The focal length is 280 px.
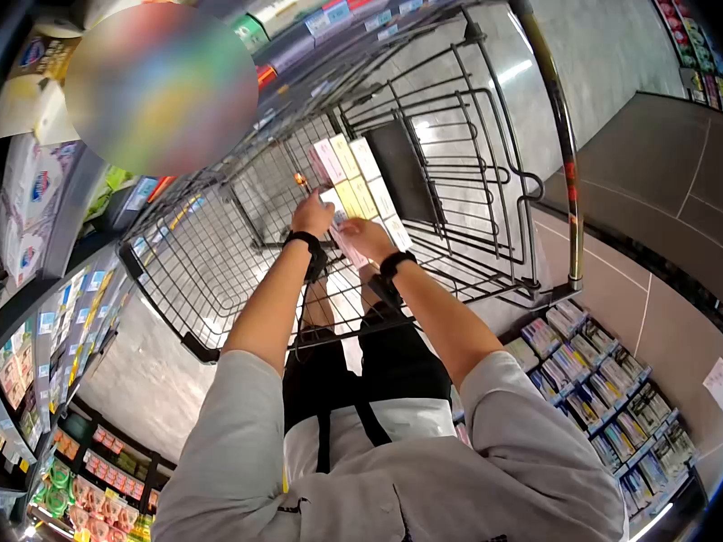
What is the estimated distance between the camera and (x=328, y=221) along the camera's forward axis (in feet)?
1.734

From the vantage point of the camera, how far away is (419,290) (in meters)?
0.394

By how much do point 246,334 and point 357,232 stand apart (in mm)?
280

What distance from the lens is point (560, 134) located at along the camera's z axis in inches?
11.04

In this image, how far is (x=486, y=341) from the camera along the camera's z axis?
1.062 ft

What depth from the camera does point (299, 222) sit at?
1.716 feet

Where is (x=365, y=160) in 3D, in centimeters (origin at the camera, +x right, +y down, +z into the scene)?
(1.0, -24.3, 57.8)

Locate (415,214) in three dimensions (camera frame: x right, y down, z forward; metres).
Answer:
(0.119, -0.123, 0.592)

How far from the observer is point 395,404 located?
0.530m

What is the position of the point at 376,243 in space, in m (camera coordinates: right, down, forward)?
(0.027, -0.049, 0.492)

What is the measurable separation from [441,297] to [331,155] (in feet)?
1.271

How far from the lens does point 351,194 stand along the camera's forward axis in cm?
61.2

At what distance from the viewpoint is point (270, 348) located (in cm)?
32.6

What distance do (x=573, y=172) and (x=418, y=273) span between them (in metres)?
0.292

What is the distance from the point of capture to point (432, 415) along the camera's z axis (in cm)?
52.0

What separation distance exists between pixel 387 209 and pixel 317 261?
0.741ft
